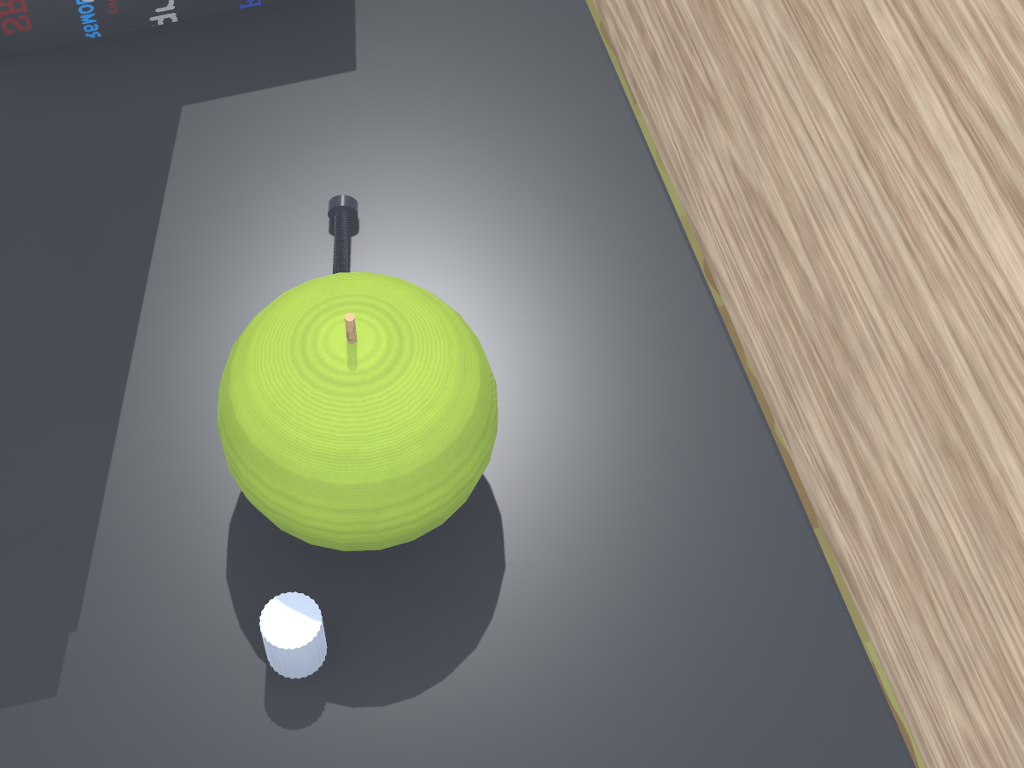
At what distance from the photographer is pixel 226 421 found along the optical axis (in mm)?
418

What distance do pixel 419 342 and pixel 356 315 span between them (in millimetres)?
18

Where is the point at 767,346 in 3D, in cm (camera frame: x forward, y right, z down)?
(155.5, 24.5, -3.6)

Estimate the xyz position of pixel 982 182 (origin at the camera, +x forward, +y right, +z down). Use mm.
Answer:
(1069, 310, -133)

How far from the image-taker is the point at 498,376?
0.485 metres

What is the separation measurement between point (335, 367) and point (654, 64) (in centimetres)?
135.6

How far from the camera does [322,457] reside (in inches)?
15.82

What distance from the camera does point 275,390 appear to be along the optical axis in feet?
1.330

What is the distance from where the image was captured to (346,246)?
0.501m

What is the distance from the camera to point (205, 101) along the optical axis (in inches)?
21.21

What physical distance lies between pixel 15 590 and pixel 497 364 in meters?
0.151

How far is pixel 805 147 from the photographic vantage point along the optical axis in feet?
4.431

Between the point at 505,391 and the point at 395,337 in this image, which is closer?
the point at 395,337

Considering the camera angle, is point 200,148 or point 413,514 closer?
point 413,514

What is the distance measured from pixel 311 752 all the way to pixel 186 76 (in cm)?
24.0

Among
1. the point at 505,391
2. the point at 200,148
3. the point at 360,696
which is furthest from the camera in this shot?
the point at 200,148

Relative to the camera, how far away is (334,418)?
400mm

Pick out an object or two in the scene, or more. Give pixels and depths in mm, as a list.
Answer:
- bolt (343, 219): 506 mm
